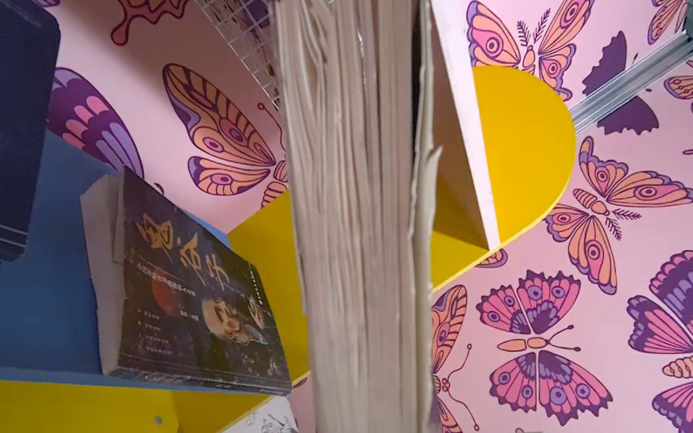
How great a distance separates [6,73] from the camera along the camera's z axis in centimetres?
21.2

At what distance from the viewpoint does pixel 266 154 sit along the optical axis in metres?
0.599

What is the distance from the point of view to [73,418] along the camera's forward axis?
37.3 centimetres

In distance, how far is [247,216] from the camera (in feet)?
2.166

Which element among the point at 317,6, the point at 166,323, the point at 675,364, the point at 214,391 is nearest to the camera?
the point at 317,6

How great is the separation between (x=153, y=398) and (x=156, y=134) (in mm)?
281

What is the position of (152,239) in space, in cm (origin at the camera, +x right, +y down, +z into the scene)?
(-15.1, 1.8, 33.8)

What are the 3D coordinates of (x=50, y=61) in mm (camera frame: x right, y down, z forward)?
(-154, -75, 234)

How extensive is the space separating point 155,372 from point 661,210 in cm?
77.4

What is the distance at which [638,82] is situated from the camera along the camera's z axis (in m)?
0.780

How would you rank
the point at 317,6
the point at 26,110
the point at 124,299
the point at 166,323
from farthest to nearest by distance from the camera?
the point at 166,323, the point at 124,299, the point at 26,110, the point at 317,6

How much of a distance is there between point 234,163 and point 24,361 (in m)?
0.388

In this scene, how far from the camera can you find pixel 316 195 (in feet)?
0.213

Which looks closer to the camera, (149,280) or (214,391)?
(149,280)

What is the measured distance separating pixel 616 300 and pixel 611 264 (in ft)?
0.191

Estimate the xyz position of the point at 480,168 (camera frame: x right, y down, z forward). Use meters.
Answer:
(0.089, -0.029, 0.278)

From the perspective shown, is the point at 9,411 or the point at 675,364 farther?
the point at 675,364

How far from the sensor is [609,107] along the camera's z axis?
78.8 centimetres

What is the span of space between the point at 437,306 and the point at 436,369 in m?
0.106

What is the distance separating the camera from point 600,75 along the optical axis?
763 millimetres

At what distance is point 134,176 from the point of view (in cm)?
34.1

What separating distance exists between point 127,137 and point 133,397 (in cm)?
26.9

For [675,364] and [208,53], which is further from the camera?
[675,364]
